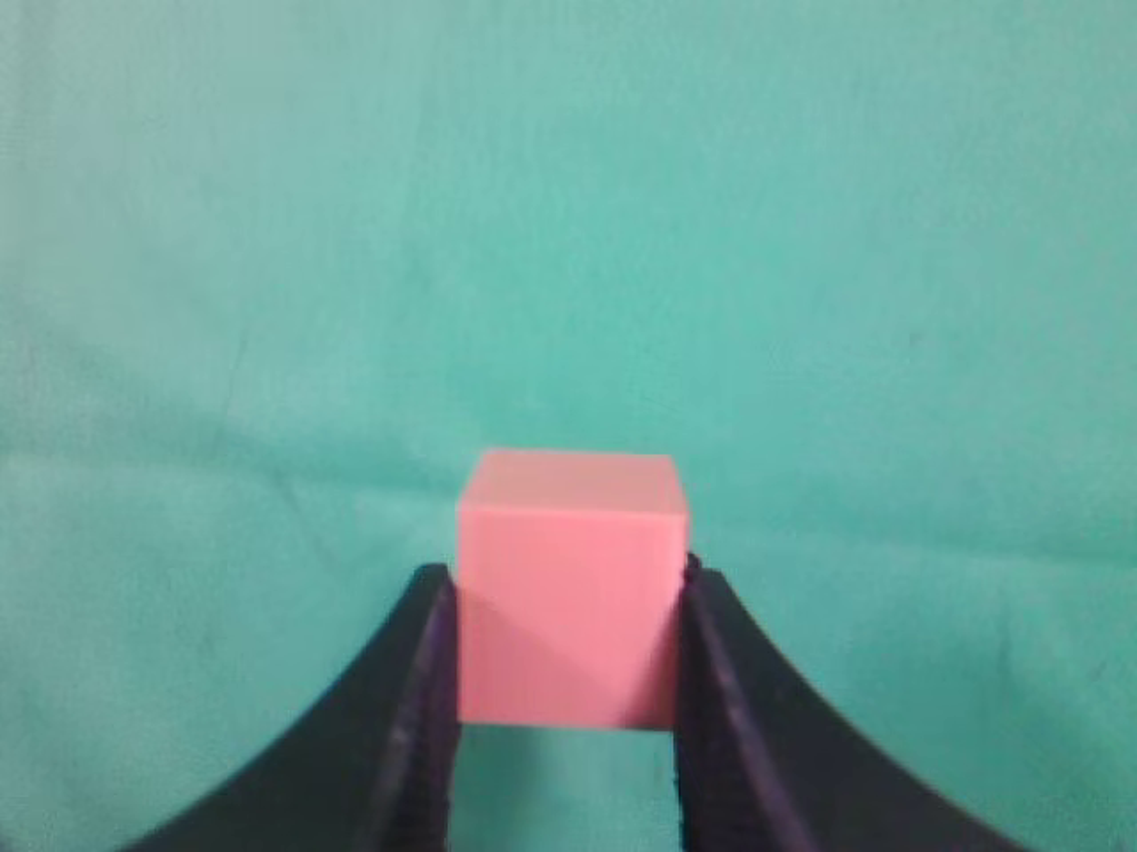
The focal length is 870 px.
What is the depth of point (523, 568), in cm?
11.7
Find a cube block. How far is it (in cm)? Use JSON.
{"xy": [571, 536], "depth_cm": 11.7}
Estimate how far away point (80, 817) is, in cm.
22.8
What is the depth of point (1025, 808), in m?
0.202
